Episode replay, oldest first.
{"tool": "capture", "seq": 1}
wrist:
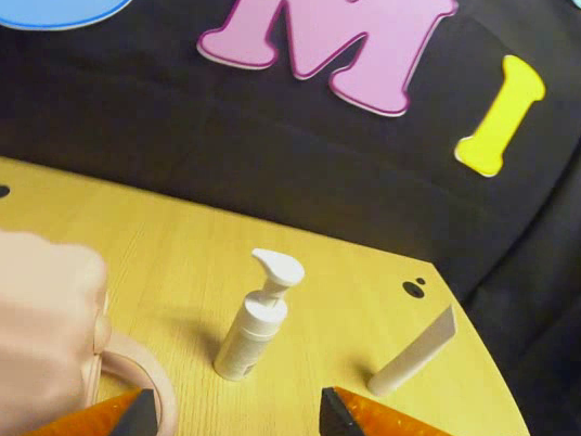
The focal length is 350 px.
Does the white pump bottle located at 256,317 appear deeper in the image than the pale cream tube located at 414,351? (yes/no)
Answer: No.
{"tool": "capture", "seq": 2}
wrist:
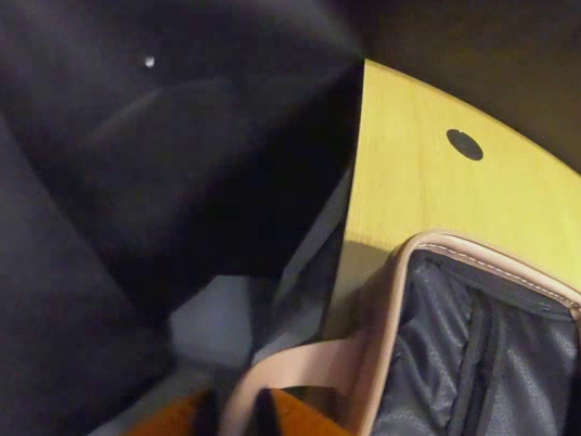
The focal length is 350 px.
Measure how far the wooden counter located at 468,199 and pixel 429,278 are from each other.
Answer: About 0.207 m.
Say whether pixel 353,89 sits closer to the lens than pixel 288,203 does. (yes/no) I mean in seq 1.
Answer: Yes.
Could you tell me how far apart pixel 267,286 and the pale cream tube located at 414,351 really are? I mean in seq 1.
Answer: About 0.212 m.
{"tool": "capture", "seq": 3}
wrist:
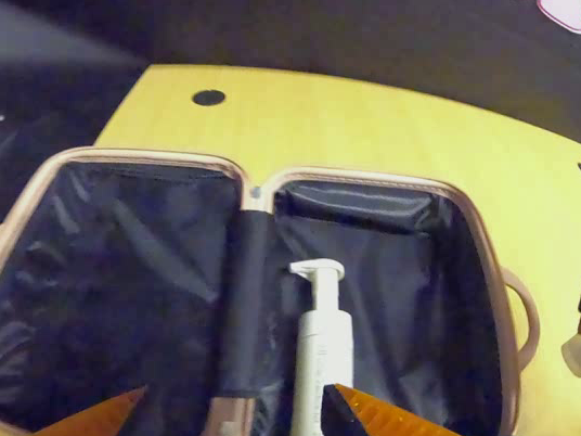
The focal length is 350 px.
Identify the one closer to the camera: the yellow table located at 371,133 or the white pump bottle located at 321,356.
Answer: The white pump bottle.
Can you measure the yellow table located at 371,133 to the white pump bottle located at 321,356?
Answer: About 0.400 m.
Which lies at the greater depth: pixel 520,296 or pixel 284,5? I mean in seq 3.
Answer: Pixel 284,5.
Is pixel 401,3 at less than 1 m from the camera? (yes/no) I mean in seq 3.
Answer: Yes.
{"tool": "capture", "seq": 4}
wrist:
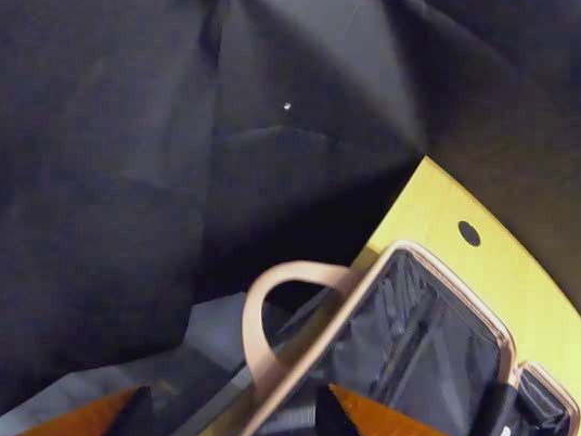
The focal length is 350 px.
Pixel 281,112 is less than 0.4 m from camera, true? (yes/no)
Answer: No.
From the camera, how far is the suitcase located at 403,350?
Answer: About 0.299 m.
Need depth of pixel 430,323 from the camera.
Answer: About 0.331 m.
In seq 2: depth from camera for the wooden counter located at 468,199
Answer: About 0.348 m.
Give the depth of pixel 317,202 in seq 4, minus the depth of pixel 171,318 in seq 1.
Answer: 0.359 m.
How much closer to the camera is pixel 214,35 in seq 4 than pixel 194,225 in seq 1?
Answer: 0.231 m.
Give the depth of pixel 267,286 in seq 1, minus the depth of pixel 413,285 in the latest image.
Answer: -0.050 m.
